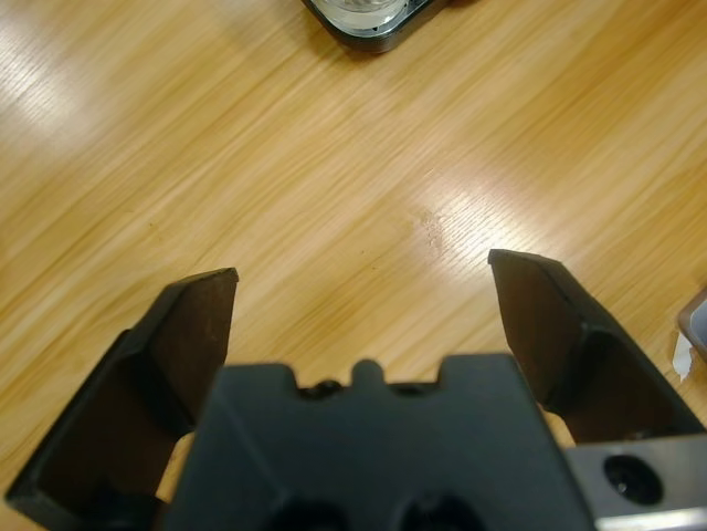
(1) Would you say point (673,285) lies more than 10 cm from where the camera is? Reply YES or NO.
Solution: YES
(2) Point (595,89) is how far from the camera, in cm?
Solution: about 23.3 cm
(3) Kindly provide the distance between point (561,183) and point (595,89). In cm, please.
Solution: about 7.3 cm
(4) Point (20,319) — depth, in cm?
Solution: about 21.8 cm
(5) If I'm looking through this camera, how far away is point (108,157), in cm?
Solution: about 21.6 cm
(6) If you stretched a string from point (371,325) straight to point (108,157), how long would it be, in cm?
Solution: about 21.0 cm
